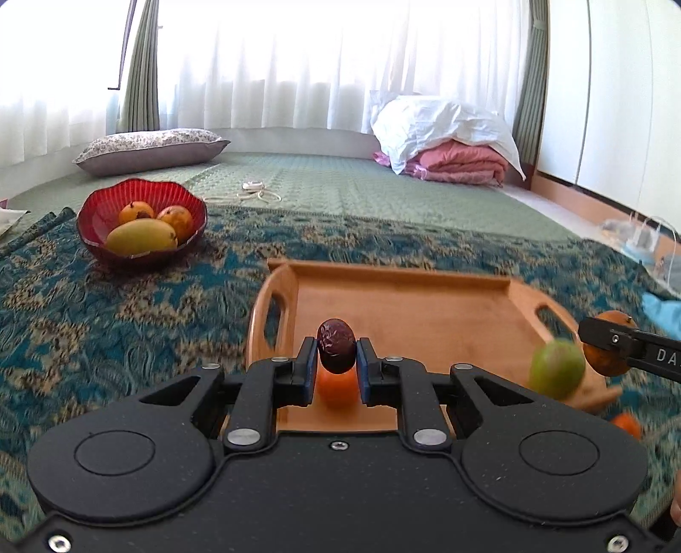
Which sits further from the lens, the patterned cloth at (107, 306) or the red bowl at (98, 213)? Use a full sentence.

Of the red bowl at (98, 213) and the patterned cloth at (107, 306), the one farther from the camera is the red bowl.

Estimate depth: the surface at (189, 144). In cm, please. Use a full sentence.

The range from the camera to the surface at (189, 144) is 113.2 cm.

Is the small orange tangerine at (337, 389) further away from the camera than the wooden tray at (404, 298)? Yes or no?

no

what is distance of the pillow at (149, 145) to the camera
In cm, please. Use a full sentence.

The z-distance from the camera to the pillow at (149, 145) is 105.0 cm.

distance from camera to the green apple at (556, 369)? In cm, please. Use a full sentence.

From the lens, the green apple at (556, 369) is about 22.0 cm away.

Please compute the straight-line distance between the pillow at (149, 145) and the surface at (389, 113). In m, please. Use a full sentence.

A string stretched from the pillow at (149, 145) to the surface at (389, 113) would measure 1.113 m.

